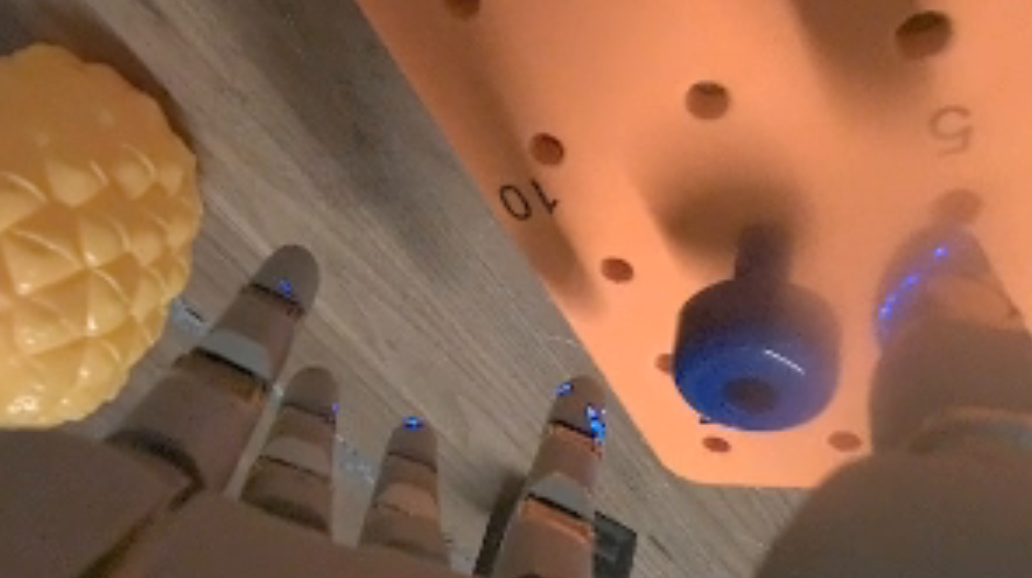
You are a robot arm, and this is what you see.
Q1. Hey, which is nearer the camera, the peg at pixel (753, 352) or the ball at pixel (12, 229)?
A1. The peg

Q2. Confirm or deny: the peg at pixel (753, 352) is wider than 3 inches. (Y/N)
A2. N

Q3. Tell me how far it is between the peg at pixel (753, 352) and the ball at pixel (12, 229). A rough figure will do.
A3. Approximately 6 inches

